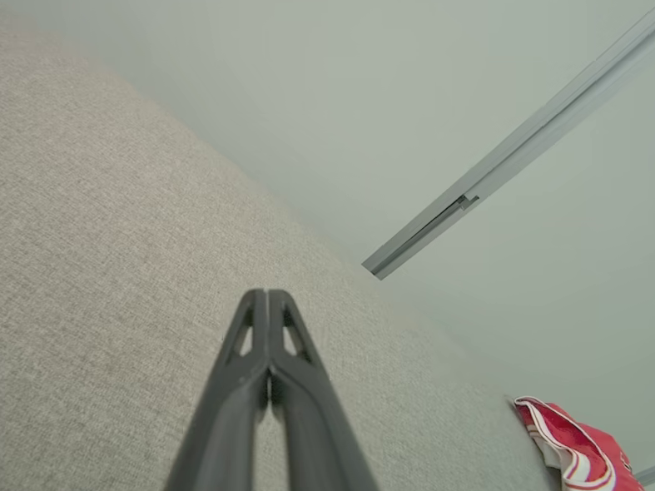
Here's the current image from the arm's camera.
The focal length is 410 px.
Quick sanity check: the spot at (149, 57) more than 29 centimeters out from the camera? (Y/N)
Y

